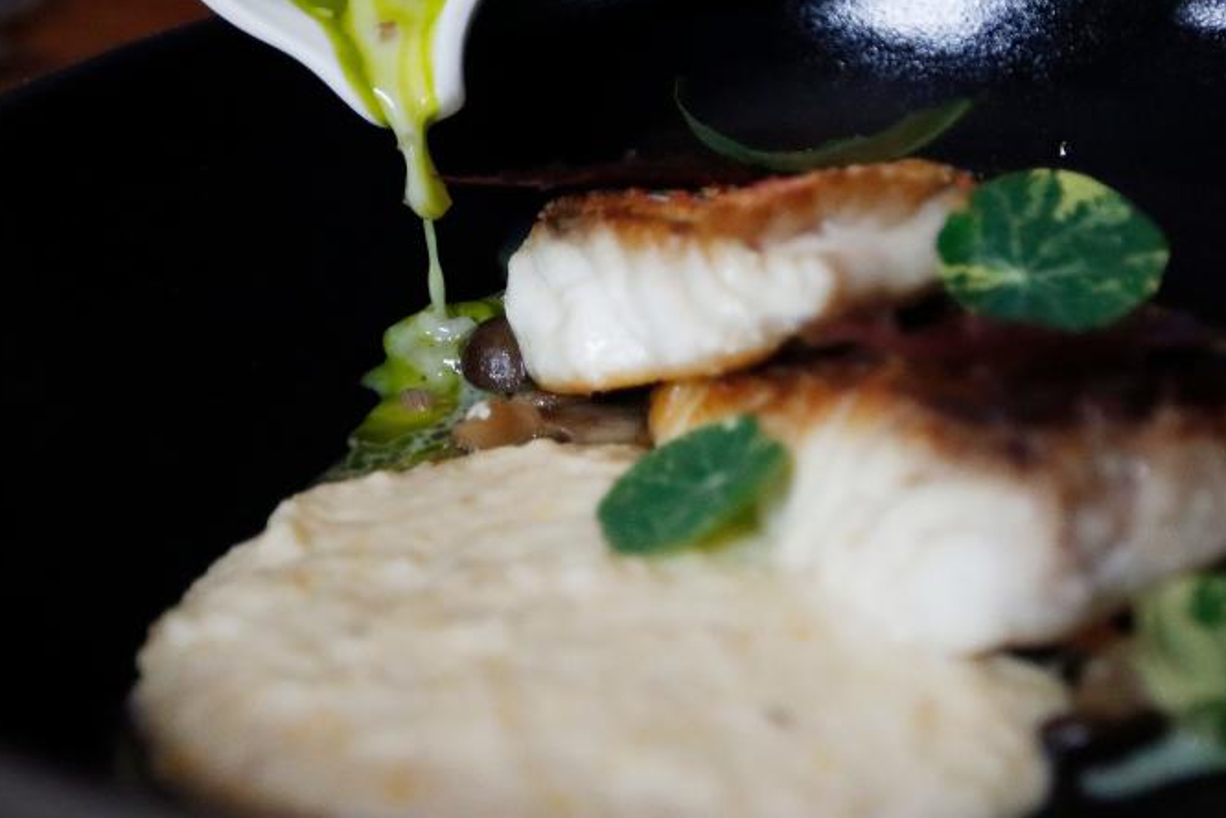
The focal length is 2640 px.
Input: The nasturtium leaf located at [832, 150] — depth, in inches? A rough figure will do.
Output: roughly 14 inches
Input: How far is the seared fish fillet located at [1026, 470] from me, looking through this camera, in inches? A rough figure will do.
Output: roughly 11 inches
